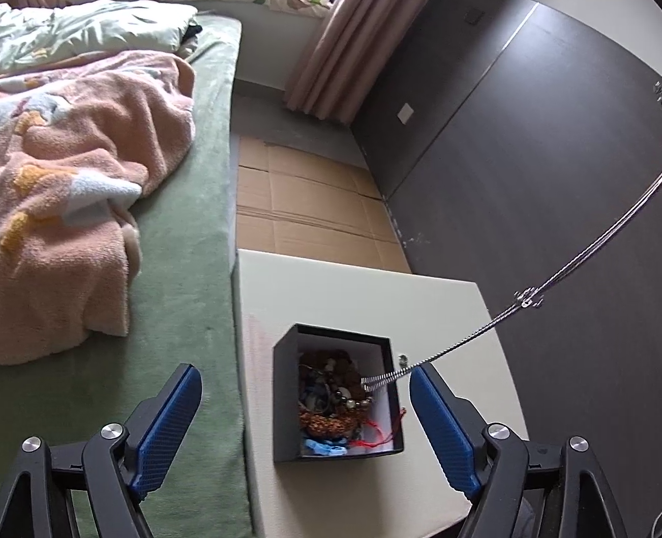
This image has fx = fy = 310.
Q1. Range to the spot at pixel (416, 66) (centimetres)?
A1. 126.3 cm

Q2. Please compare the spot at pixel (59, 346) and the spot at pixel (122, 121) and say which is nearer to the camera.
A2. the spot at pixel (59, 346)

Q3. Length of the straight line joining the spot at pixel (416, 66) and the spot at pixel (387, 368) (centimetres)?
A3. 150.7 cm

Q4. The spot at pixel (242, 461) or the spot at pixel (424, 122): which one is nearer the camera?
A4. the spot at pixel (242, 461)

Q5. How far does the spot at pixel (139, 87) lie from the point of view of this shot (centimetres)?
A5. 31.3 cm

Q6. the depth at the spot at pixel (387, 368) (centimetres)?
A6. 28.8 cm

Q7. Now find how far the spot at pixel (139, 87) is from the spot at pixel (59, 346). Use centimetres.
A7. 34.2 cm

